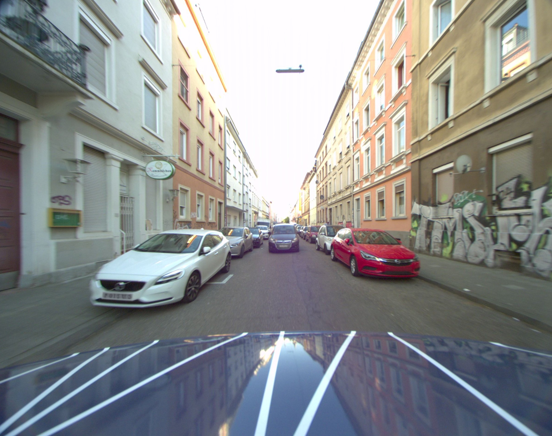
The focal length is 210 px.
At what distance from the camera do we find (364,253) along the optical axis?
5.97 metres

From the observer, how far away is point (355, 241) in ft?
21.9

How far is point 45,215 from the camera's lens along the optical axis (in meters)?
5.13

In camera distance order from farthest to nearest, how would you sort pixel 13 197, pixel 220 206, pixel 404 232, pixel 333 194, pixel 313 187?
pixel 313 187 > pixel 333 194 > pixel 220 206 > pixel 404 232 > pixel 13 197

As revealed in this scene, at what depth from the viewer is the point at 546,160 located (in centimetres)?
481

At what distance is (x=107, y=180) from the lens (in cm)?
700

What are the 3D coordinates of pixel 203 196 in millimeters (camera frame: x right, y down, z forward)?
(-5008, -1450, 14820)

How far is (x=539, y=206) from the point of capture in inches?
194

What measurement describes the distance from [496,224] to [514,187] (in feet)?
3.62

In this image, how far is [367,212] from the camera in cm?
1605

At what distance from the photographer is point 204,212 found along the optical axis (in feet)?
48.8

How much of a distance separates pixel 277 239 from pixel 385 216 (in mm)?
7016

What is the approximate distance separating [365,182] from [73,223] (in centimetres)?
1632

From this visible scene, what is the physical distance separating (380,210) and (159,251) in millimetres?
13137

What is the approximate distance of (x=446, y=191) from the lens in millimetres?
8189

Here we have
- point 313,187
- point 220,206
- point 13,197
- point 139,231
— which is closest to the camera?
point 13,197

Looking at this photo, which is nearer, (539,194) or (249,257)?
(539,194)

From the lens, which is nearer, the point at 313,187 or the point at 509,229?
the point at 509,229

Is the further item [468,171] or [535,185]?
[468,171]

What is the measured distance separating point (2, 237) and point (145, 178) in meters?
4.33

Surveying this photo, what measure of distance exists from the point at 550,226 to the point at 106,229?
12.1 m

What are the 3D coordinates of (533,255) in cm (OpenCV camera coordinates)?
(635, 92, 494)

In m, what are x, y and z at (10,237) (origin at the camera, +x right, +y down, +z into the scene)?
(-5.80, 0.43, 4.78)
